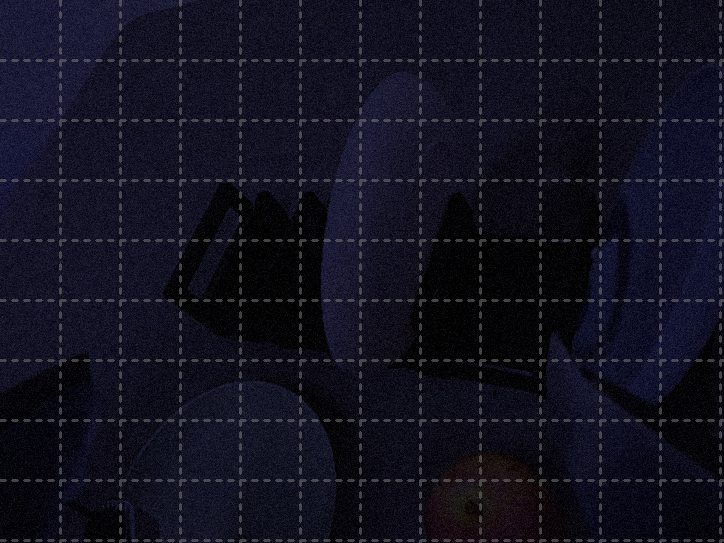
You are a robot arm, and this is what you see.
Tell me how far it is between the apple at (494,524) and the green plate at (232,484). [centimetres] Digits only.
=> 23.6
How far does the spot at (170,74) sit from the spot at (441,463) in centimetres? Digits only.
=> 69.3
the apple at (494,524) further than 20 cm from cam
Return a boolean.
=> True
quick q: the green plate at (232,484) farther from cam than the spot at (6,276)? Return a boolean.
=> False
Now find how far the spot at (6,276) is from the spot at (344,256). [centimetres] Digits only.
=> 66.1
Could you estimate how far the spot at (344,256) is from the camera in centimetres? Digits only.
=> 35.8
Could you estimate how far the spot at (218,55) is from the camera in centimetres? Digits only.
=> 89.7
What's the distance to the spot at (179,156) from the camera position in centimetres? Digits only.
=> 81.3
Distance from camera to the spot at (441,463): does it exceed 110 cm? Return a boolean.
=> False
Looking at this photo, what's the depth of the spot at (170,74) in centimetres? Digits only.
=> 93.2
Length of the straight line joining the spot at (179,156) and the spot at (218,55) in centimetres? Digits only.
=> 17.5
